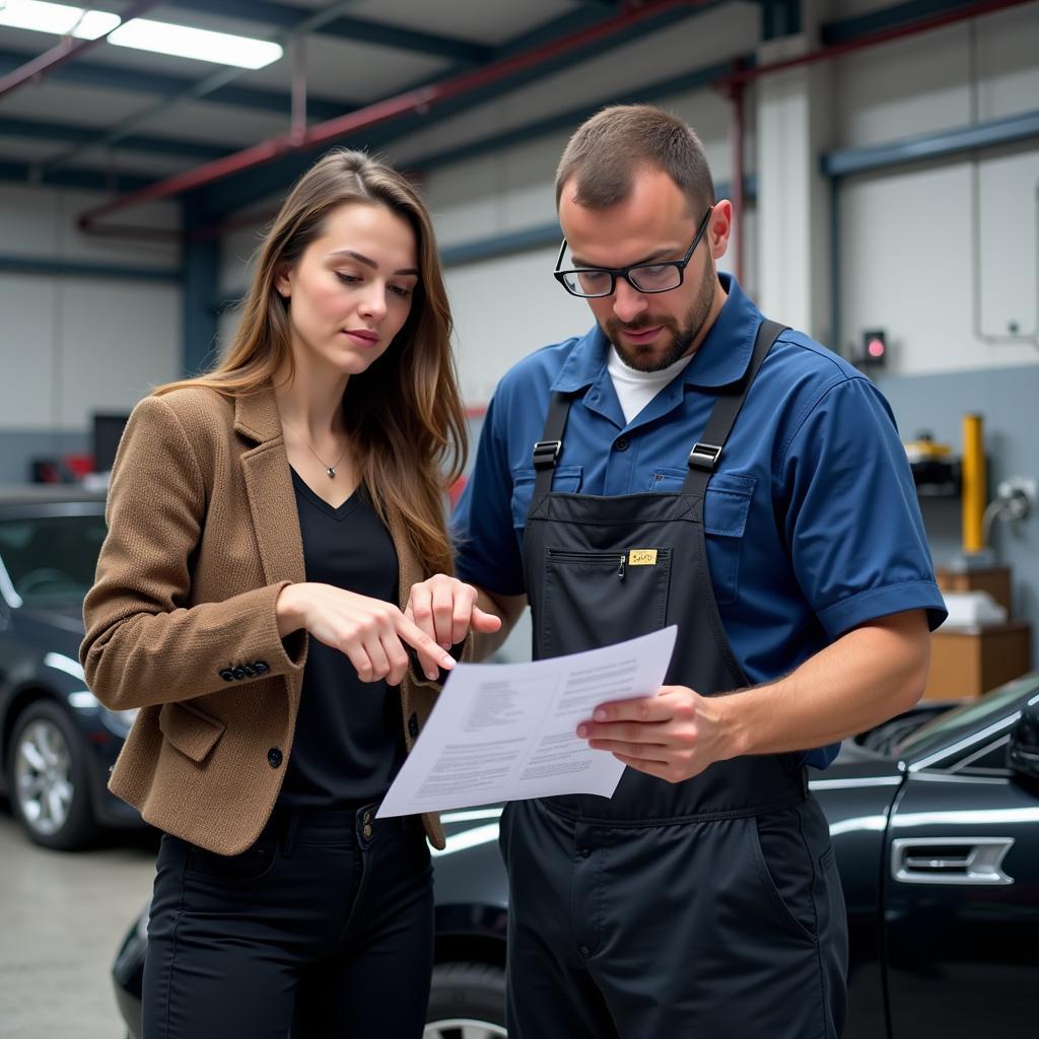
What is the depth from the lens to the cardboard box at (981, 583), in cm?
684.8
